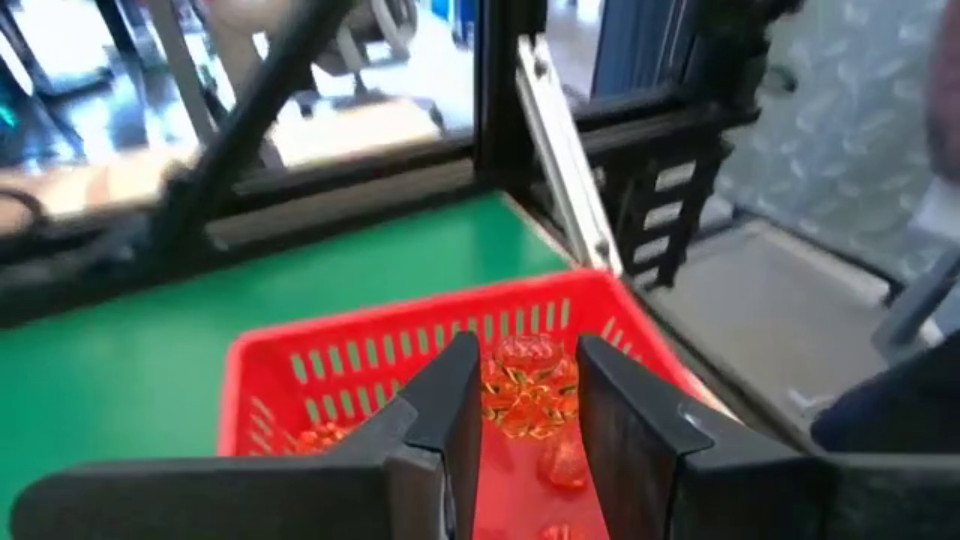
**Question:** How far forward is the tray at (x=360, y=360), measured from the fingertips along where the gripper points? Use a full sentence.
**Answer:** Ignoring sideways offset, the tray at (x=360, y=360) is ahead of the fingertips along the gripper's axis by 5.3cm.

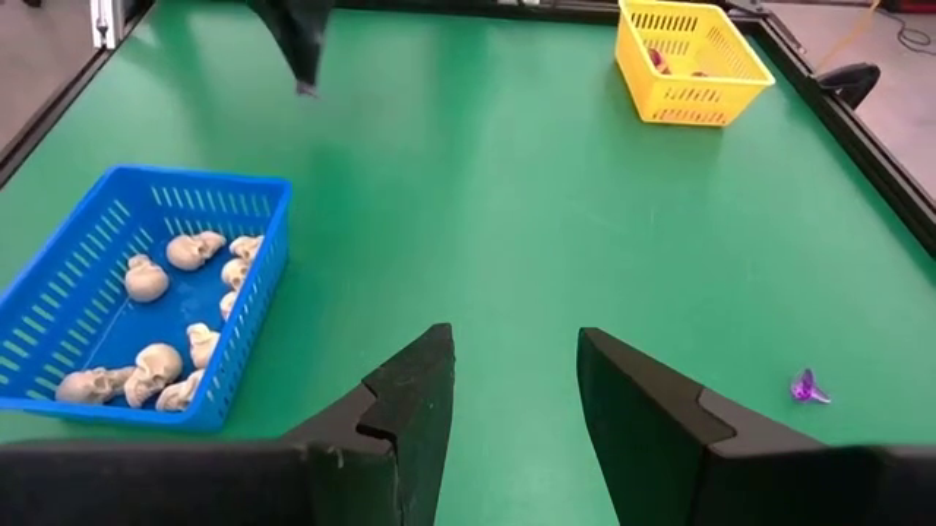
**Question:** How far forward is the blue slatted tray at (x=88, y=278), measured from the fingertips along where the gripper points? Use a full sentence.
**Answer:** Ignoring sideways offset, the blue slatted tray at (x=88, y=278) is ahead of the fingertips along the gripper's axis by 15.0cm.

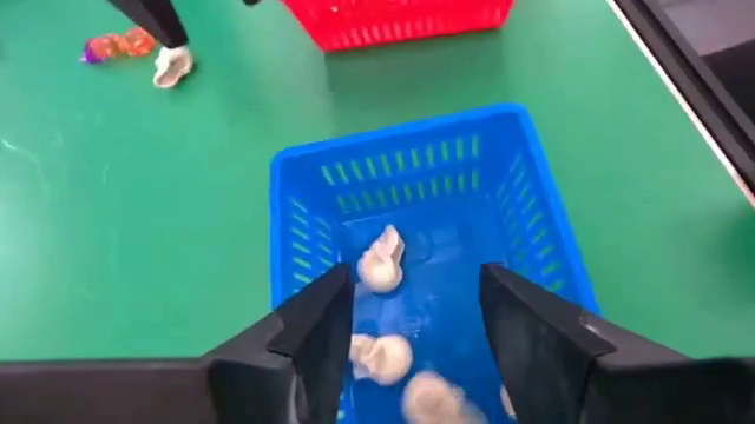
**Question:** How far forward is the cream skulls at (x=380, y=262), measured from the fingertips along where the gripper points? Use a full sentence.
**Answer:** Ignoring sideways offset, the cream skulls at (x=380, y=262) is ahead of the fingertips along the gripper's axis by 6.4cm.

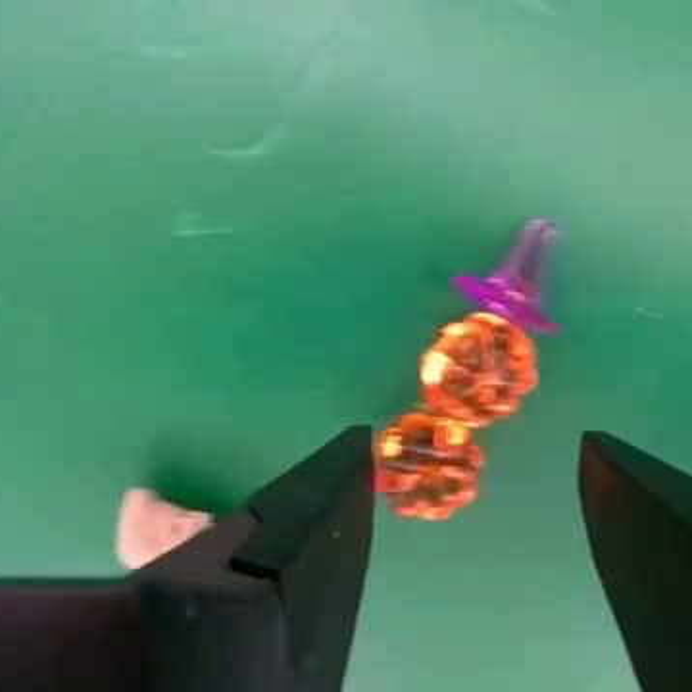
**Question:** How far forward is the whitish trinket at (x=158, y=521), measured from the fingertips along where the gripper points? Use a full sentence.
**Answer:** Ignoring sideways offset, the whitish trinket at (x=158, y=521) is ahead of the fingertips along the gripper's axis by 1.3cm.

